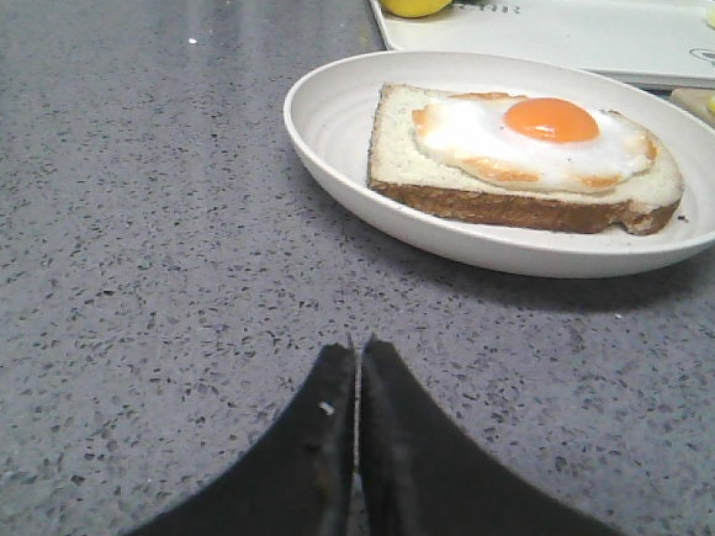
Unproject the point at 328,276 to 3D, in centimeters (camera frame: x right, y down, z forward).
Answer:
(-1.0, 0.3, 21.6)

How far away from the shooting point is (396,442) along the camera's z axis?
0.083 metres

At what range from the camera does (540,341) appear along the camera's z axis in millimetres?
199

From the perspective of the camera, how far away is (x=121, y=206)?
0.786 ft

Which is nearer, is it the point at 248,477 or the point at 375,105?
the point at 248,477

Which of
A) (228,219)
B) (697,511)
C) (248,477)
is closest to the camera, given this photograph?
(248,477)

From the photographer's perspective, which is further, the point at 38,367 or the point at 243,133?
the point at 243,133

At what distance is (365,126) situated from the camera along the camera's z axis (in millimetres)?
315

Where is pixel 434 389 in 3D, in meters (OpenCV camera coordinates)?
(0.022, 0.035, 0.178)

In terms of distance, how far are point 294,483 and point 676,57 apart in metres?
0.518

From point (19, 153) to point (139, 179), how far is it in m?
0.059

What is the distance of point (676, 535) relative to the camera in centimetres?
14.8

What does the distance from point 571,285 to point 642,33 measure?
1.326ft

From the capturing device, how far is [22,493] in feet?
0.467

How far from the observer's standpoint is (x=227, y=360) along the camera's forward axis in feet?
0.589

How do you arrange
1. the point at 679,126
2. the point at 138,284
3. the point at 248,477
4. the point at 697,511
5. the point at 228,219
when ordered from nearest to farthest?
the point at 248,477, the point at 697,511, the point at 138,284, the point at 228,219, the point at 679,126

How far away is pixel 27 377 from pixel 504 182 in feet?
0.586

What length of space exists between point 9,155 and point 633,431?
264 mm

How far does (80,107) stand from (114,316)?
6.61 inches

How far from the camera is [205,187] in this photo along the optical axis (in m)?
0.257

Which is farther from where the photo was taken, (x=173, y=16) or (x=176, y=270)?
(x=173, y=16)

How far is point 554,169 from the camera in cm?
24.6

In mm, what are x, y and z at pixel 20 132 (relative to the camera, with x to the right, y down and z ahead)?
(-157, -63, 282)
